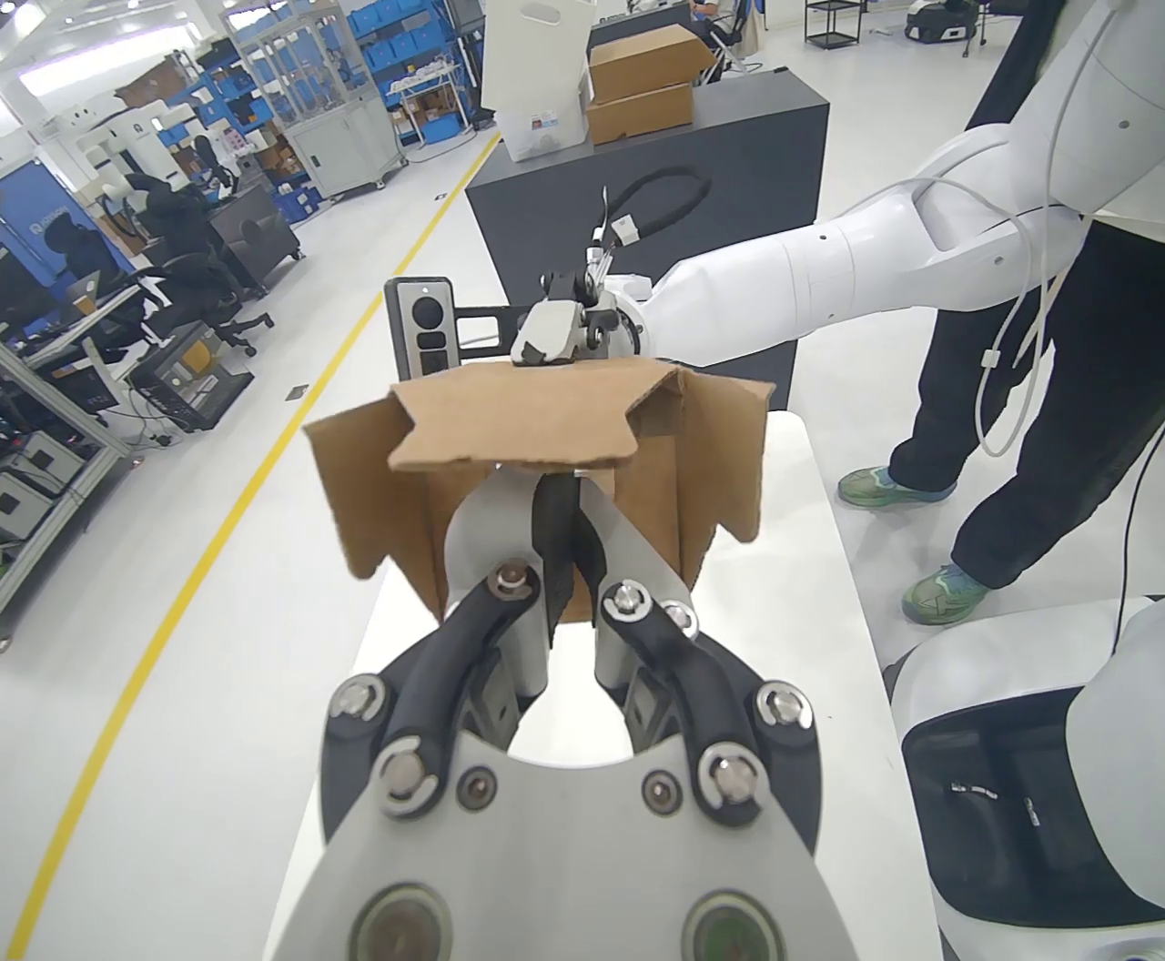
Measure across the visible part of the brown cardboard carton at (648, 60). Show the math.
Real size ≈ 22.0 cm
Opposite edges: (591, 74), (707, 47)
Size in the image = sqrt((707 - 591)^2 + (74 - 47)^2) = 119 px
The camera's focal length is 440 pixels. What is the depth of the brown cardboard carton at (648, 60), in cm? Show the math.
Depth = focal length * real size / size in the image = 440 * 22.0 / 119 = 81.3 cm
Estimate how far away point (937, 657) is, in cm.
69.3
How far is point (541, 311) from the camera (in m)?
0.181
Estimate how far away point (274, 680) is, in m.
1.331
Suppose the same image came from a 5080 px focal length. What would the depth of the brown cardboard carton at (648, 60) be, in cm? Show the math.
Depth = focal length * real size / size in the image = 5080 * 22.0 / 119 = 939.2 cm
